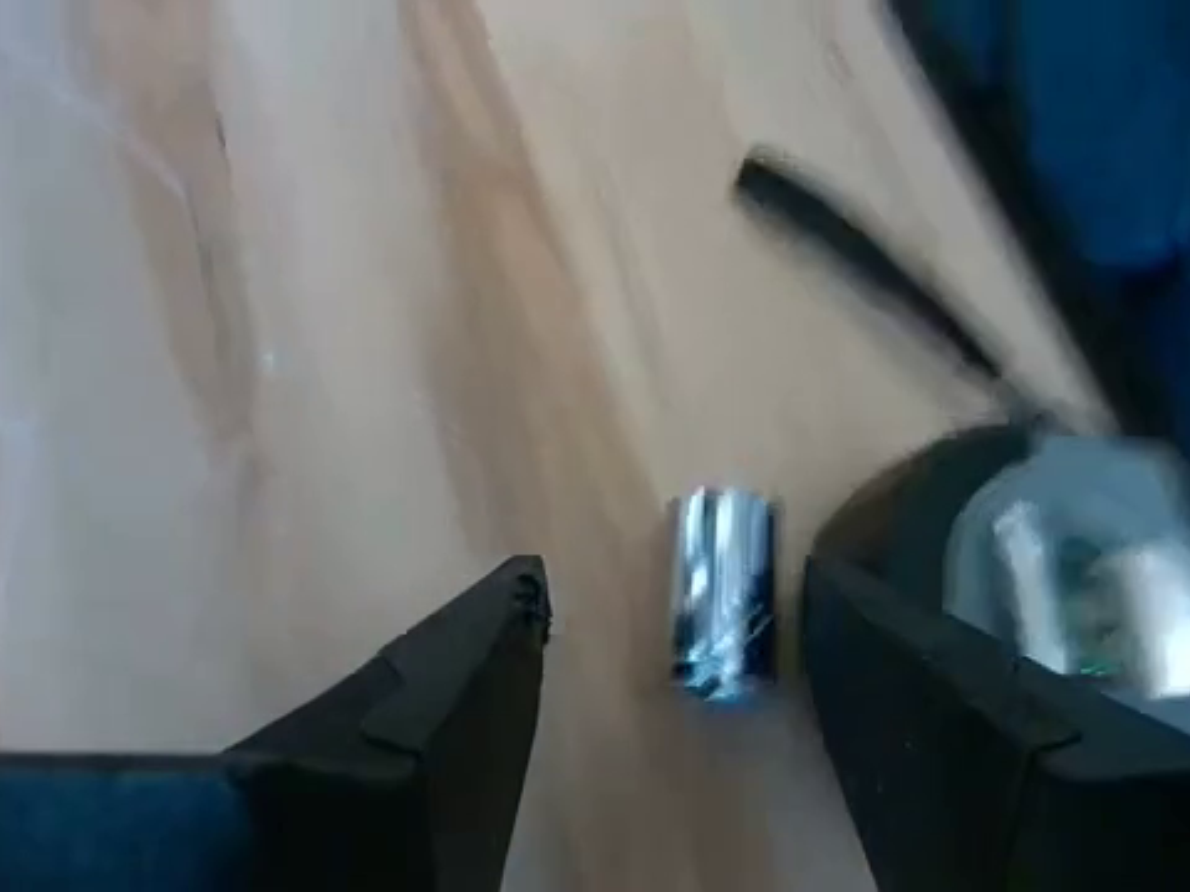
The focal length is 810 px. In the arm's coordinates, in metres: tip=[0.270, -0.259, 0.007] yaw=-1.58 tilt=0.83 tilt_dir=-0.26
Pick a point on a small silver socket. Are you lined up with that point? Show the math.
Small silver socket: at (717, 590)
Going straight down, the gripper lands at: (679, 596)
Error right in the image: about 0.005 m
Error up in the image: about 0.001 m
Image right, in the arm's axes = (cos(yaw), sin(yaw)) = (cos(-1.58), sin(-1.58)) = (-0.009, -1.000)
Image up, in the arm's axes = (-sin(yaw), cos(yaw)) = (1.000, -0.009)
Move = error right * image right + error up * image up = 0.005 * (-0.009, -1.000) + 0.001 * (1.000, -0.009) = (0.001, -0.005) m
New position = tip + move = (0.270, -0.259) + (0.001, -0.005) = (0.271, -0.264) m
Length of the move = sqrt(0.001^2 + (-0.005)^2) = 0.005 m
Lined up (within 0.02 m)? 0.005 < 0.02, so yes
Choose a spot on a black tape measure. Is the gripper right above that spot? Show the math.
Black tape measure: at (1077, 595)
Going straight down, the gripper lands at: (679, 596)
Error right in the image: about 0.048 m
Error up in the image: about -0.002 m
Image right, in the arm's axes = (cos(yaw), sin(yaw)) = (cos(-1.58), sin(-1.58)) = (-0.009, -1.000)
Image up, in the arm's axes = (-sin(yaw), cos(yaw)) = (1.000, -0.009)
Move = error right * image right + error up * image up = 0.048 * (-0.009, -1.000) + (-0.002) * (1.000, -0.009) = (-0.002, -0.048) m
New position = tip + move = (0.270, -0.259) + (-0.002, -0.048) = (0.268, -0.307) m
Length of the move = sqrt((-0.002)^2 + (-0.048)^2) = 0.048 m
Lined up (within 0.02 m)? 0.048 >= 0.02, so no
